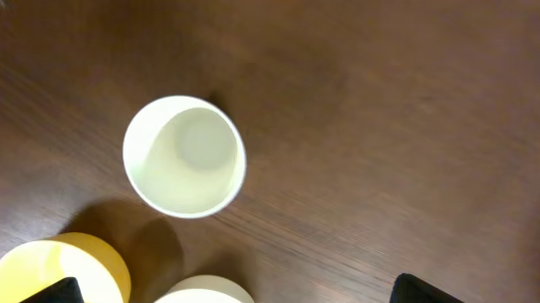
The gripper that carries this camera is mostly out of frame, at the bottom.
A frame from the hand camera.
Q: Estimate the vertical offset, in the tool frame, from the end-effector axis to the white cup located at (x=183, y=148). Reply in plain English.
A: For the arm to point straight at the white cup located at (x=183, y=148), its up/down shift in the gripper frame is 2.3 cm down.
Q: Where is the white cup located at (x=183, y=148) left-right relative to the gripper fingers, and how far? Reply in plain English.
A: Measured sideways from the fingers, the position of the white cup located at (x=183, y=148) is 4.8 cm to the left.
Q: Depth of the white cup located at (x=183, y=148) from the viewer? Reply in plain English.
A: Looking through the camera, the white cup located at (x=183, y=148) is about 27.0 cm away.
